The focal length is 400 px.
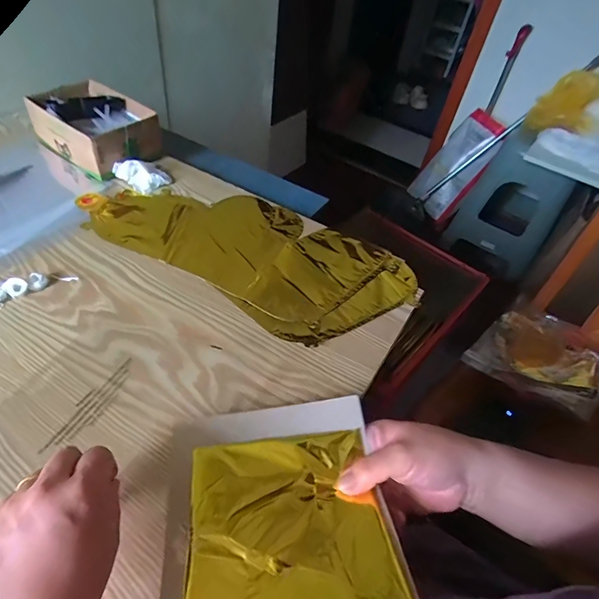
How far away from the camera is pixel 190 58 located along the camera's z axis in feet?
3.603

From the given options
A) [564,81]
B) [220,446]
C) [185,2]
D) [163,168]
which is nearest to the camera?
[220,446]

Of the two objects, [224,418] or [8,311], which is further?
[8,311]

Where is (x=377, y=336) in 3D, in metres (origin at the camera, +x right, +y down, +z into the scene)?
(0.089, 0.043, 0.456)

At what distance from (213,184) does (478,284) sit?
69.4 cm

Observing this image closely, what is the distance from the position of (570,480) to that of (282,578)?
23.2cm

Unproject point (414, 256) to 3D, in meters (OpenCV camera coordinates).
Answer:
(0.297, -0.108, 1.039)

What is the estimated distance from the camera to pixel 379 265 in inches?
21.41

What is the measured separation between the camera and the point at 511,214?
1870mm

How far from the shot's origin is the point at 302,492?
11.72 inches

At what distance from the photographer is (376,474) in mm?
296

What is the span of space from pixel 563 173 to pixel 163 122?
1457 millimetres

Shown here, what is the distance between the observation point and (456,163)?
1950 millimetres

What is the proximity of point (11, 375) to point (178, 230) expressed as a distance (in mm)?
271

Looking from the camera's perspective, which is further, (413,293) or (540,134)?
(540,134)

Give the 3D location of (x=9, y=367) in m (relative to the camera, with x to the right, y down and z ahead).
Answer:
(-0.289, 0.069, 0.380)

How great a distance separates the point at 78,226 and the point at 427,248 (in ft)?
2.602

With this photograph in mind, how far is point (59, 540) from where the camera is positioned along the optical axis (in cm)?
21.1

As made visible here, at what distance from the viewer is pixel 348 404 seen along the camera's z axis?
0.344m

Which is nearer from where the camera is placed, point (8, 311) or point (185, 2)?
point (8, 311)

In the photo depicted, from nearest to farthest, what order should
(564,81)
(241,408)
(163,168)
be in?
(241,408), (163,168), (564,81)

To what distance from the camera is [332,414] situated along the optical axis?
13.51 inches

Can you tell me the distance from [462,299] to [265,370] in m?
0.770
